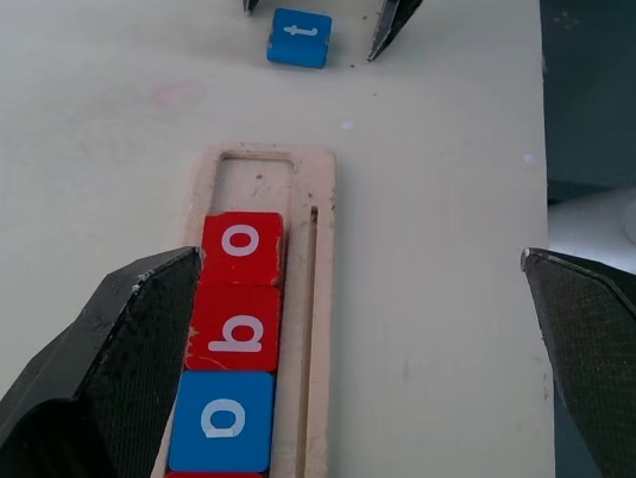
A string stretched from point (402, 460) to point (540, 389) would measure 5.7 centimeters.
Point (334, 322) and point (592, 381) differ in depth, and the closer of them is point (592, 381).
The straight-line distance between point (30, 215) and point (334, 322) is 13.4 centimeters.
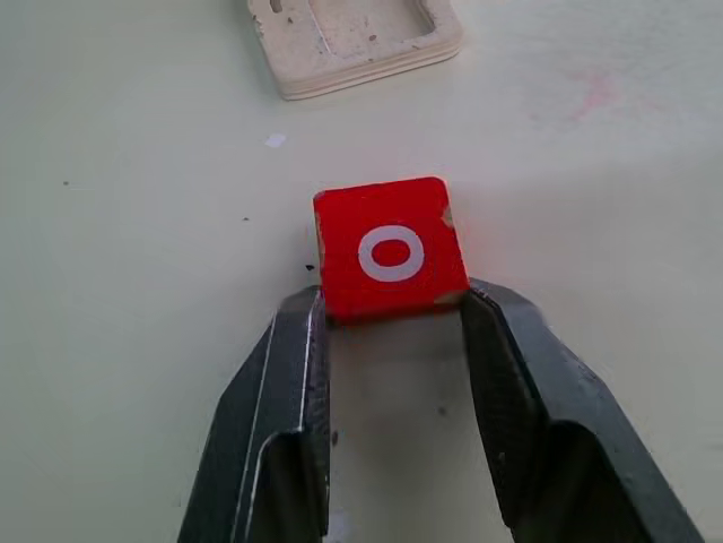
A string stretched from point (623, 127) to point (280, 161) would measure 9.6 centimeters.
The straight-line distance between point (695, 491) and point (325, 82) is 13.3 centimeters.
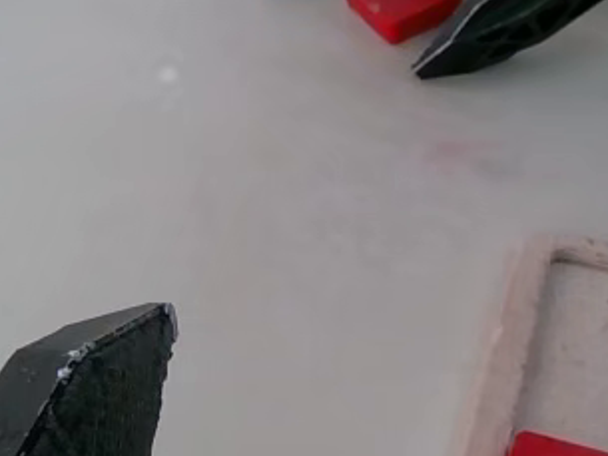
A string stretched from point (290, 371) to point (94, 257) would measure 6.5 centimeters.
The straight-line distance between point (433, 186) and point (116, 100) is 10.4 centimeters.
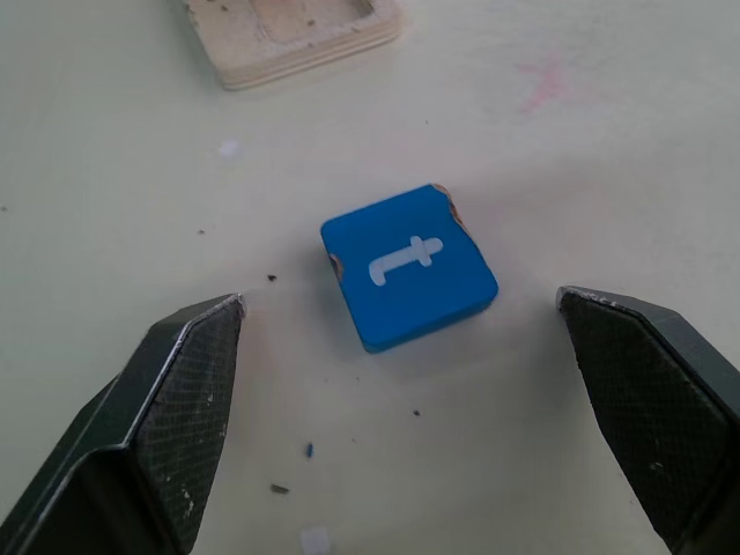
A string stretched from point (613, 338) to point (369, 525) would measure 5.8 centimeters.
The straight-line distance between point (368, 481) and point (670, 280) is 8.4 centimeters.
